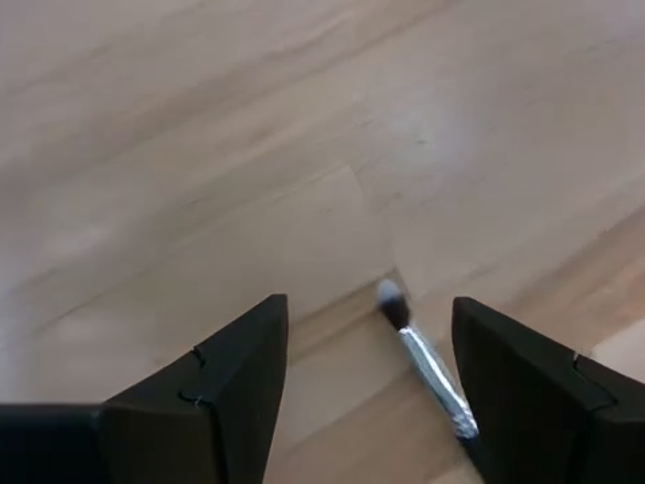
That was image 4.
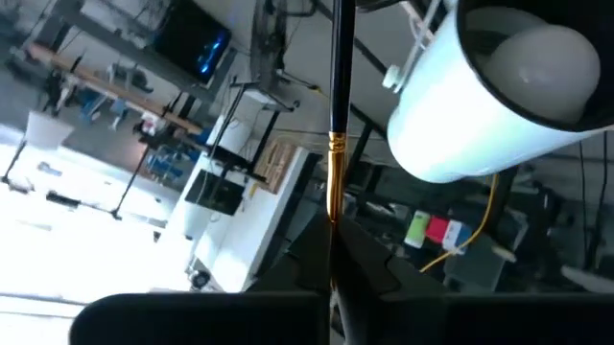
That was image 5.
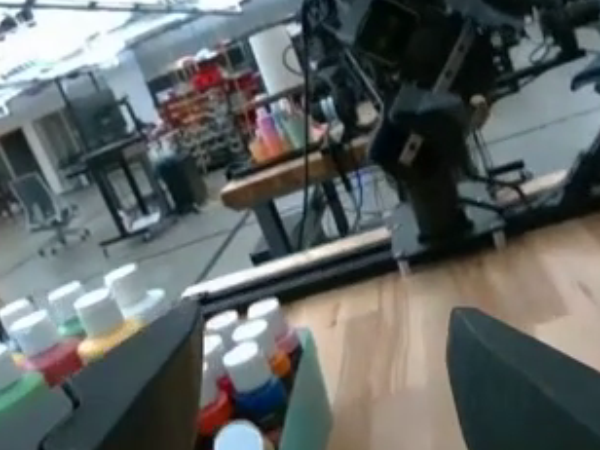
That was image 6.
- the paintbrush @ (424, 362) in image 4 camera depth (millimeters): 122
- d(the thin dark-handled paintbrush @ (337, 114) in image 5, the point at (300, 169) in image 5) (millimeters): 5329
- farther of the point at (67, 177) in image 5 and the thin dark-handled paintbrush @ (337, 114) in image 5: point at (67, 177) in image 5
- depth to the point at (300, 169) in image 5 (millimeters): 5417
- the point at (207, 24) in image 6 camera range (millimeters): 5275
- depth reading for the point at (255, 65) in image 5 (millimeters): 1537
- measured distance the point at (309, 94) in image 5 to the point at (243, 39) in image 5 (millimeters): 796
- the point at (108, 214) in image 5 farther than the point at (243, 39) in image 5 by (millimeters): 1003
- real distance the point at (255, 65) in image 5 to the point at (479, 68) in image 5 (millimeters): 1519
